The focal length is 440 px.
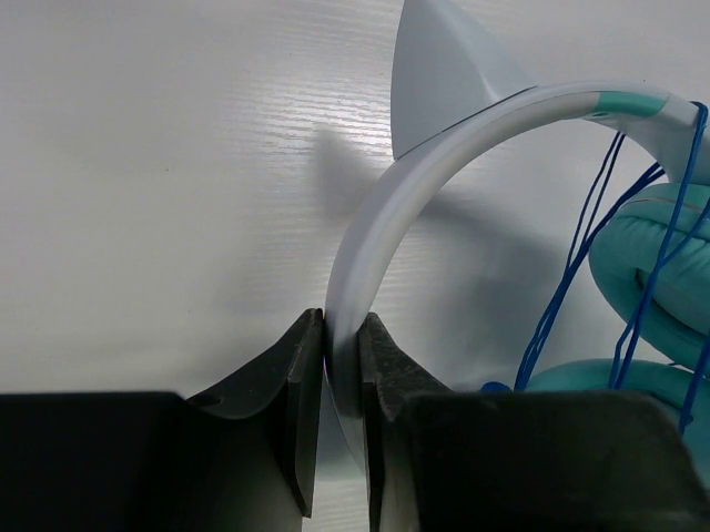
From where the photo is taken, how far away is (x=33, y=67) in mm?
173

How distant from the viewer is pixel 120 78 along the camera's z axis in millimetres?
181

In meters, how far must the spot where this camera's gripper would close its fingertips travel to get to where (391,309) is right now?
0.07

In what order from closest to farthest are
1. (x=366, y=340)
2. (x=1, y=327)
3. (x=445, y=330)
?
1. (x=366, y=340)
2. (x=1, y=327)
3. (x=445, y=330)

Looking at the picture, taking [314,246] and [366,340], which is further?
[314,246]

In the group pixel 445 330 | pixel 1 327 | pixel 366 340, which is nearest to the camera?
pixel 366 340

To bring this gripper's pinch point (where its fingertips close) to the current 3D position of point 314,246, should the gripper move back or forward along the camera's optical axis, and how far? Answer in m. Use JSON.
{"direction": "forward", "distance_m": 0.057}

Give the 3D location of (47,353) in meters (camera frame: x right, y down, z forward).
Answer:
(-0.130, 0.034, 0.179)

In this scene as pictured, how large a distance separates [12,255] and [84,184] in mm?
40

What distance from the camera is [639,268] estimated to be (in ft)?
0.49

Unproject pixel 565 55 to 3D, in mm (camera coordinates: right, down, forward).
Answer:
(114, -120, 238)

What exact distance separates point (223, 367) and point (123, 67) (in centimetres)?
13.7

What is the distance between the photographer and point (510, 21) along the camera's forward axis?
0.23 meters

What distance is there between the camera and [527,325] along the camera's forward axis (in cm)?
24.0

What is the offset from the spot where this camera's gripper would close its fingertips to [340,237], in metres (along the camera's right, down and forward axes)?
(-0.003, -0.033, 0.060)

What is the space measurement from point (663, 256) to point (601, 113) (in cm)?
4.9

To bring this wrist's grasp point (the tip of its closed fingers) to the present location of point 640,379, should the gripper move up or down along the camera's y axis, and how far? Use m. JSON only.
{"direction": "down", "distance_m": 0.024}

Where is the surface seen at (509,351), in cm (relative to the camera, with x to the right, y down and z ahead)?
(8.3, 4.4, 23.8)

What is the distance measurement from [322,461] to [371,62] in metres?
0.20

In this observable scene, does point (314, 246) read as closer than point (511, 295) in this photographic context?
Yes

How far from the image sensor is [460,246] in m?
0.23

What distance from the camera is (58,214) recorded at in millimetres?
178

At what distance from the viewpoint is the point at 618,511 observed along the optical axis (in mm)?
29

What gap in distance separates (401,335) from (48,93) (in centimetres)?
18.7

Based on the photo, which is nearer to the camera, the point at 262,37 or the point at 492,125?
the point at 492,125

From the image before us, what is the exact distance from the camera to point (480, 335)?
0.764 feet
